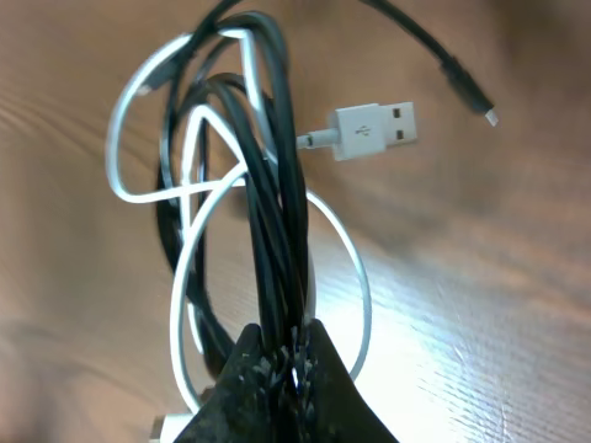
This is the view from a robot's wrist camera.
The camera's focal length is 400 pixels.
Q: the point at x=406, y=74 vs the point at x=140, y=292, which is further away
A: point at x=140, y=292
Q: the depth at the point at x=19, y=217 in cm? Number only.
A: 41.9
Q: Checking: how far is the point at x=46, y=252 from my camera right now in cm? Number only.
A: 39.6
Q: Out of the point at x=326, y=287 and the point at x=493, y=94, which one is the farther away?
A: point at x=326, y=287
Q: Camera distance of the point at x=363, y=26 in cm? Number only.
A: 23.1
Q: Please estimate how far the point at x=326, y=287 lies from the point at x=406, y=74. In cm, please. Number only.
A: 13.1
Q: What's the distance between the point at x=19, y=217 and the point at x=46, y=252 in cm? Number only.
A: 6.4
